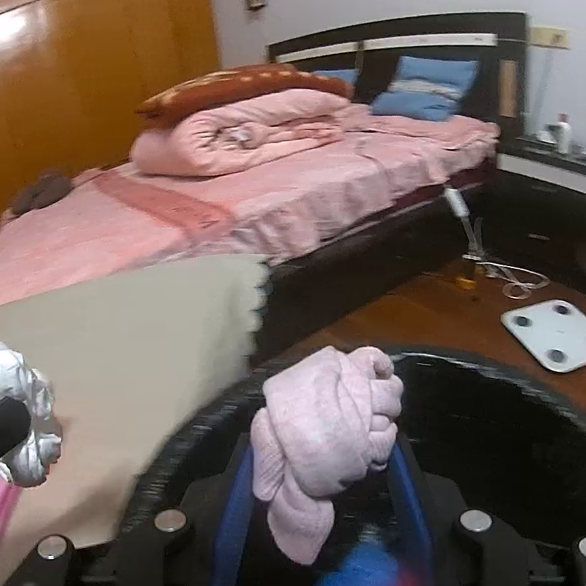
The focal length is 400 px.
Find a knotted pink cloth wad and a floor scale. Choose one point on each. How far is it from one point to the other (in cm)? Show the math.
Knotted pink cloth wad: pixel (328, 436), depth: about 9.9 cm
Floor scale: pixel (558, 334), depth: about 105.4 cm
Gap in the image plane: about 70.1 cm
Depth gap = 105.4 - 9.9 = 95.5 cm
Straight-line distance = sqrt(gap in the image plane^2 + depth gap^2) = sqrt(70.1^2 + 95.5^2) = 118.5 cm
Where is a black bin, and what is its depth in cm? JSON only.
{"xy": [552, 443], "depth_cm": 25.6}
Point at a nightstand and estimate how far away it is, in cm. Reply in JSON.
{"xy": [558, 194], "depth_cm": 111.5}
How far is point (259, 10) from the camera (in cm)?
217.0
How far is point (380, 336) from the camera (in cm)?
117.0
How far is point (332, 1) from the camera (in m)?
1.718
